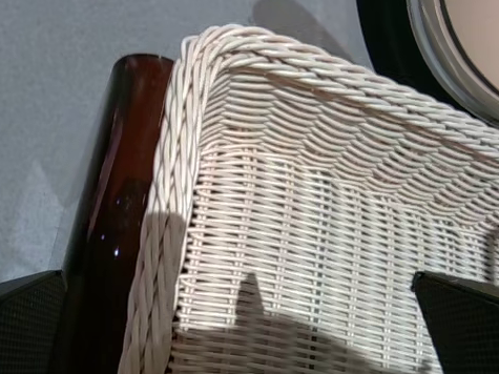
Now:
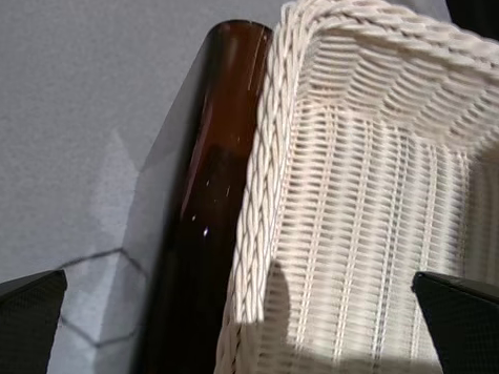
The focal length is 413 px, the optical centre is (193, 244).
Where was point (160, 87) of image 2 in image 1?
[86, 117]
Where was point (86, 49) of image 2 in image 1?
[6, 76]
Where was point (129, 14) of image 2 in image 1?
[54, 40]
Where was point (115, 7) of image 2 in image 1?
[38, 33]
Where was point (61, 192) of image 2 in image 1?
out of view
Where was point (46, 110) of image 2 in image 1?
out of view
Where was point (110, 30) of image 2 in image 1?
[33, 57]
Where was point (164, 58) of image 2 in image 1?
[91, 87]
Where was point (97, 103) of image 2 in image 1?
[16, 133]
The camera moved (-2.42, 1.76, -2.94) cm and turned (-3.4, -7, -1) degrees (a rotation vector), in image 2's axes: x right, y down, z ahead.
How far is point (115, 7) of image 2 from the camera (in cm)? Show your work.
In image 1: (38, 33)
Lens distortion: small
Corrected for the turn = (38, 33) rotated by (3.4, 7, 1) degrees = (93, 7)
Disparity in x = 93 - 115 = -22 px
Pixels from centre = 93 - 193 = -100 px
Depth = (focal length · move right - pixels from centre · move ahead) / disparity = (413 · (-2.42) - (-100) · (-2.94)) / (-22) = (-999.46 - 294) / (-22) = -1293.46 / (-22) = 58.8 cm
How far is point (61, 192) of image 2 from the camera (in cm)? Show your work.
In image 1: out of view, so can't triangulate
Depth ≈ 53.8 cm
